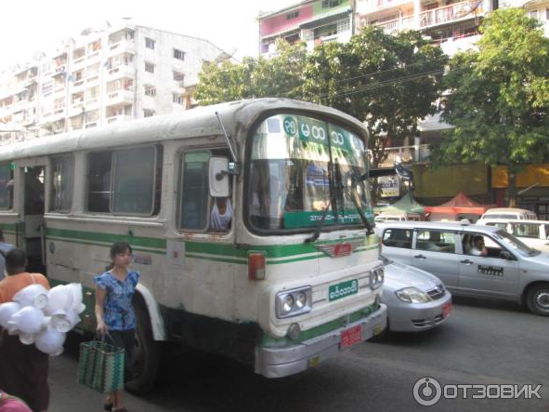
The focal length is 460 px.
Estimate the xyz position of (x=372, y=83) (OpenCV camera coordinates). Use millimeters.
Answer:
(4449, -5593, 20926)

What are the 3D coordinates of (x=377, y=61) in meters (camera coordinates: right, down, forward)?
(4.62, -6.45, 20.55)

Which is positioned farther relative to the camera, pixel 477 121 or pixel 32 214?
pixel 477 121

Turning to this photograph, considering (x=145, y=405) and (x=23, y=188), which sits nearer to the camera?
(x=145, y=405)

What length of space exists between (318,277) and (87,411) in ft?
7.78

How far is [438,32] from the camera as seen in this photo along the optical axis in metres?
27.1

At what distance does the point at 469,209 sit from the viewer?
20918mm

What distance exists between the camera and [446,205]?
860 inches

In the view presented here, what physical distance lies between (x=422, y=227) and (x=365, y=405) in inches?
210

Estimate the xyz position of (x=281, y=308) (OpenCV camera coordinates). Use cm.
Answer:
(6, 79, 353)

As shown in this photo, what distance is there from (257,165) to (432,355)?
11.9ft

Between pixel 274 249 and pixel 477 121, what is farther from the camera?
pixel 477 121

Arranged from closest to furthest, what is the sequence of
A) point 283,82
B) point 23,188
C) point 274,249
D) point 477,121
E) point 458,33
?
point 274,249 → point 23,188 → point 477,121 → point 283,82 → point 458,33

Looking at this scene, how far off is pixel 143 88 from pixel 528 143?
37.2 m

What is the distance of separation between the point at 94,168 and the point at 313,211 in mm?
2643

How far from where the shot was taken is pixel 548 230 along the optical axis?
1216 cm

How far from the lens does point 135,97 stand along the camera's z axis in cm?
4506

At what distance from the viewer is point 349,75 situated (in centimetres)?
2111

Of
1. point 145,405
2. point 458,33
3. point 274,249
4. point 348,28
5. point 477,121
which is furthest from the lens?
point 348,28

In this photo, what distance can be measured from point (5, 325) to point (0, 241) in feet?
9.42

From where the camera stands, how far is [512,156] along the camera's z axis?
1787cm

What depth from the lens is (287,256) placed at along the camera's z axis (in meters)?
3.66

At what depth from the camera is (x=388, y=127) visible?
21.9m
